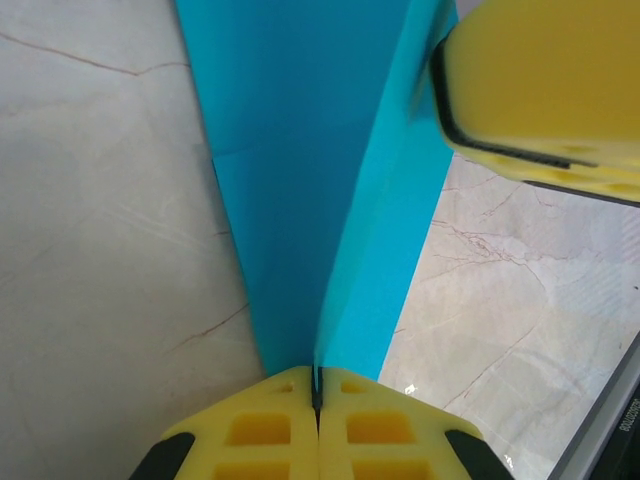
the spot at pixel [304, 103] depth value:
0.07 m
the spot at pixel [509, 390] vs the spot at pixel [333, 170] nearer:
the spot at pixel [333, 170]
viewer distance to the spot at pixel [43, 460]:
0.06 m
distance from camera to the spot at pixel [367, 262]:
0.10 m
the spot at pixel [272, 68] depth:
0.07 m
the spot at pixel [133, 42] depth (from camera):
0.07 m
